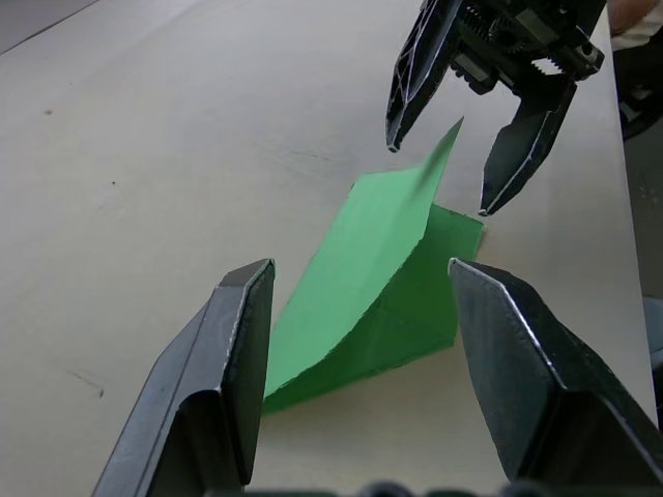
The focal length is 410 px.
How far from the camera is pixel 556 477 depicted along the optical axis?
0.207ft

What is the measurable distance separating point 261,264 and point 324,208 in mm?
124

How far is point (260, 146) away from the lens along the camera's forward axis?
222mm

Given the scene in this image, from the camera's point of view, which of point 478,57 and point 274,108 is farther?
point 274,108

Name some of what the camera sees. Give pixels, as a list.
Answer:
- paper [363,301]

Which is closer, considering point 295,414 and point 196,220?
point 295,414

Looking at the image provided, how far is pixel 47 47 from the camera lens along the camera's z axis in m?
0.242

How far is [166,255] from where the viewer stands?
18.1 centimetres

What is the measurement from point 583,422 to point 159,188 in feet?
0.625

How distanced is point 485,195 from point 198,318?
0.482ft

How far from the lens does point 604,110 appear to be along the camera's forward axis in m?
0.280

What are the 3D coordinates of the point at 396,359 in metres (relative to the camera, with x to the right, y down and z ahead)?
(0.026, 0.045, 0.164)

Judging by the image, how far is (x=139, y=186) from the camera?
0.194 meters

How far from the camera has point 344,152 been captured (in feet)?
0.756

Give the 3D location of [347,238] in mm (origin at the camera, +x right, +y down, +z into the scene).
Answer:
(8, -4, 193)

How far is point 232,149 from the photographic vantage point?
218mm

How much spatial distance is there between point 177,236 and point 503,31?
165mm
